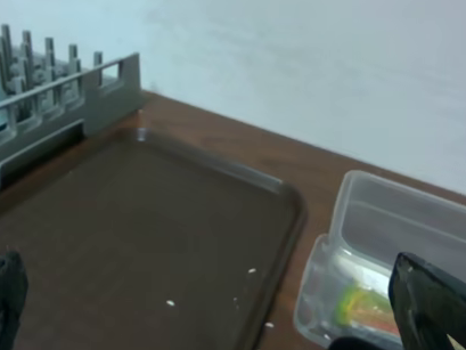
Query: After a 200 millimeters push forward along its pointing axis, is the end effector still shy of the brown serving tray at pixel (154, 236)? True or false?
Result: true
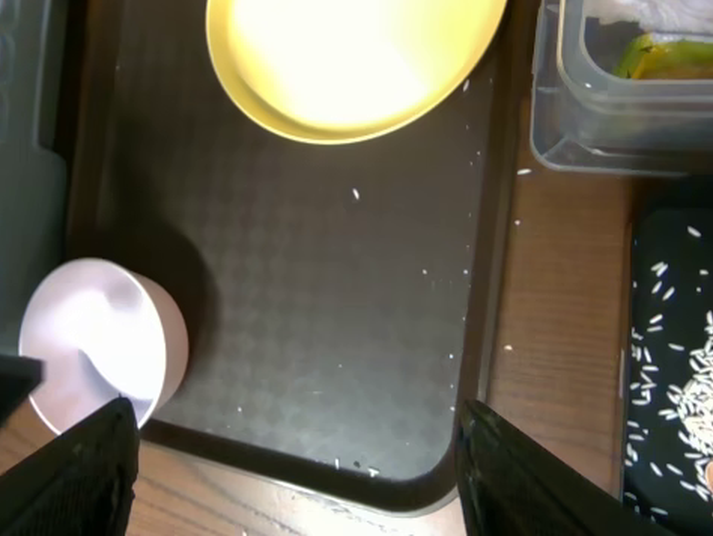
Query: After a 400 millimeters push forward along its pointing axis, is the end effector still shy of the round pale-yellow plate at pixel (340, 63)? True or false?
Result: false
